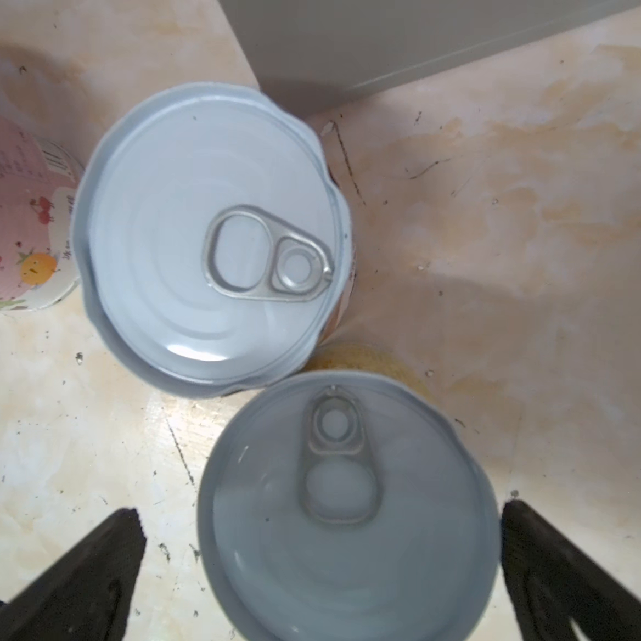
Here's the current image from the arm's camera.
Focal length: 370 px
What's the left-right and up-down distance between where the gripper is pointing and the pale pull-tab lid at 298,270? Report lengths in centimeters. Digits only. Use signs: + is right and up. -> (-0.4, +5.4)
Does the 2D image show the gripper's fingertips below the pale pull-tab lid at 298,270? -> yes
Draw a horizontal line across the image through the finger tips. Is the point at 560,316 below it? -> no
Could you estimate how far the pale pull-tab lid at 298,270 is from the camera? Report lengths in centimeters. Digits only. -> 9.3
